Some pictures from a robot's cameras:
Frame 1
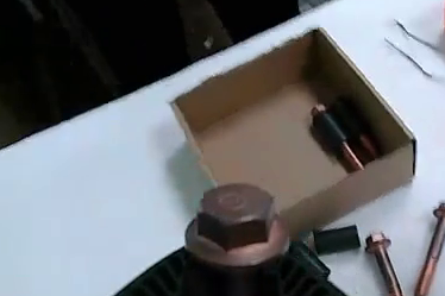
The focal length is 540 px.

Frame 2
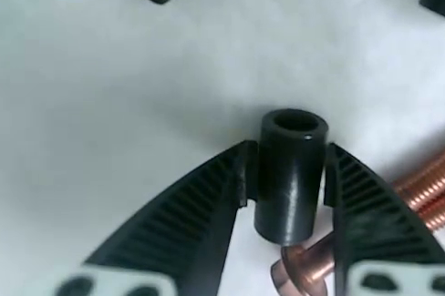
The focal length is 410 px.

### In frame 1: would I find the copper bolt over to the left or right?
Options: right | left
right

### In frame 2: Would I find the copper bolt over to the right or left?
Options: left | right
right

